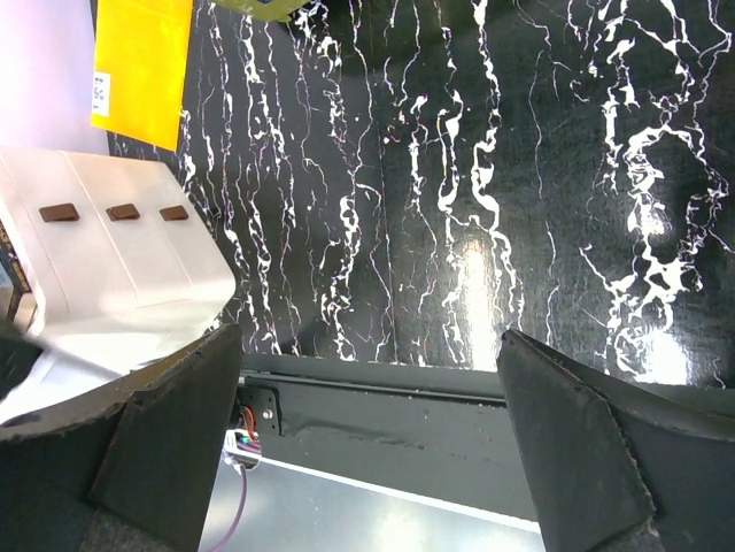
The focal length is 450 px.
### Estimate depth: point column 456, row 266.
18.8 inches

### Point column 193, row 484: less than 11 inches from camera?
yes

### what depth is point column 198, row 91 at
26.6 inches

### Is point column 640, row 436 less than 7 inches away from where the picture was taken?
yes

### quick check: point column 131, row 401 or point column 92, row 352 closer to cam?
point column 131, row 401

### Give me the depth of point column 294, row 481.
25.6 inches

